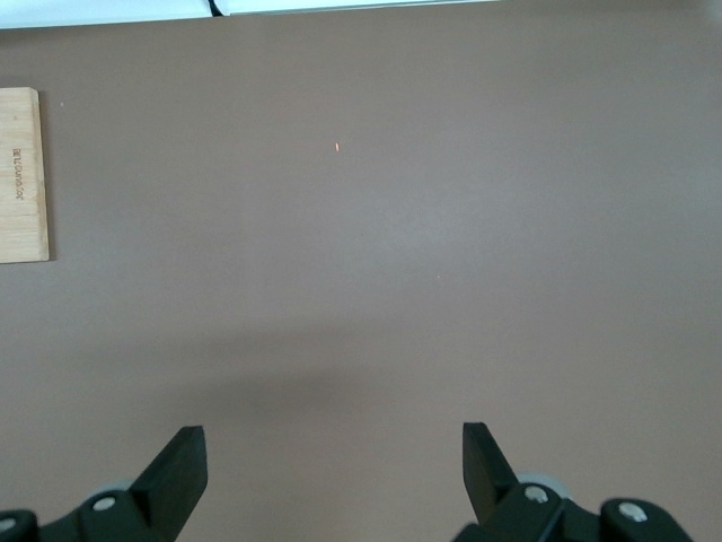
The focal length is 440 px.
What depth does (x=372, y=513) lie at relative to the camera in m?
0.625

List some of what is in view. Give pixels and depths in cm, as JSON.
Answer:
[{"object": "cutting board", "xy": [23, 174], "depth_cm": 60.2}]

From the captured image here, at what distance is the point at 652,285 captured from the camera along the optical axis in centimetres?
61.8

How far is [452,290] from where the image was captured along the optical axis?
619 millimetres

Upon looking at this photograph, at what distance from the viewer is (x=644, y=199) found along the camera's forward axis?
616mm

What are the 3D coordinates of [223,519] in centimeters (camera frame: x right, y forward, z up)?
(-20.2, 62.5, -35.7)

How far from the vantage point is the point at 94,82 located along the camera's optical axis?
61.4 cm

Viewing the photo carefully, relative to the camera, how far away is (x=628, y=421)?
2.040 feet

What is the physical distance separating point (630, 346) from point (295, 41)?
64.4 centimetres

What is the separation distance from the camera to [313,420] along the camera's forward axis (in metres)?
0.623

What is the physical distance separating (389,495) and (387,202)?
418mm

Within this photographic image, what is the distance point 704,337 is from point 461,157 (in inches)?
17.03

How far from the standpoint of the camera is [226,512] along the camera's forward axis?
624mm

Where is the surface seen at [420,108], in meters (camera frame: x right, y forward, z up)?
(0.079, 0.614, 0.231)

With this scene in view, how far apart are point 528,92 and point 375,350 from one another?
42.5 centimetres
